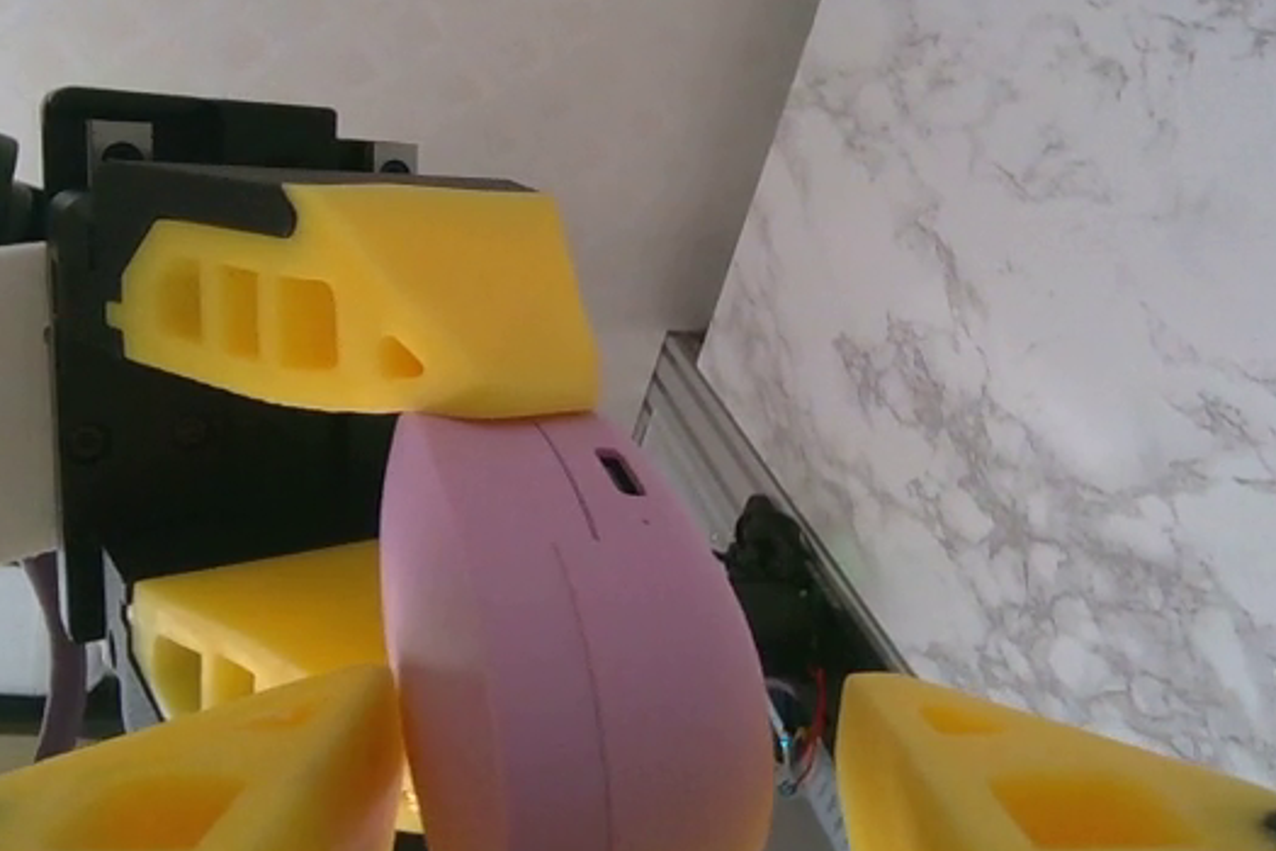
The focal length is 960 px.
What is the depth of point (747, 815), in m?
0.08
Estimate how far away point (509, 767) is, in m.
0.07
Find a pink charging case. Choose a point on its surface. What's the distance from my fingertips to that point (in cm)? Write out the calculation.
Where the fingertips would meet: pixel (621, 710), depth ≈ 9.3 cm
Pink charging case: pixel (565, 628), depth ≈ 7.8 cm
Ahead = object depth − fingertip depth = 7.8 − 9.3 = -1.5 cm
Right of the fingertips ≈ -0.5 cm
Down from the fingertips ≈ -1.3 cm
Distance = √(ahead² + right² + down²) = √((-1.5)² + (-0.5)² + (-1.3)²) = 2.0 cm
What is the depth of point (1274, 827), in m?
0.06
